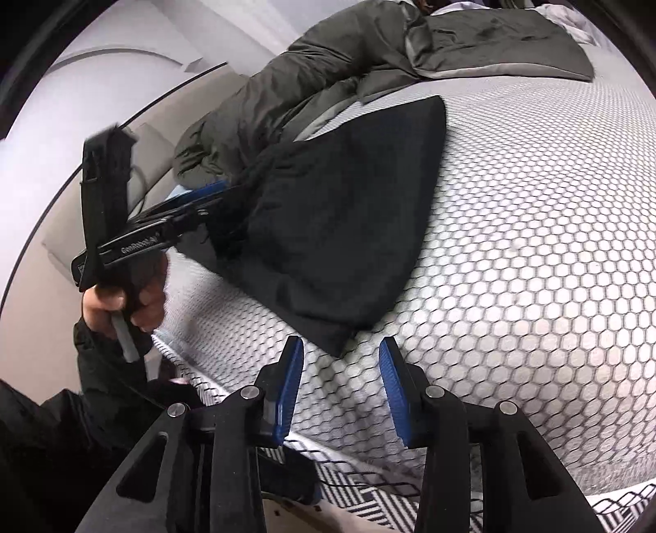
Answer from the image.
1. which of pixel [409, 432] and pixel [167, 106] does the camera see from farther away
pixel [167, 106]
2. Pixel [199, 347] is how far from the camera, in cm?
22.9
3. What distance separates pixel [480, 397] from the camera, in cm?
9.0
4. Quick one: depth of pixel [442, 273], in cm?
14.1
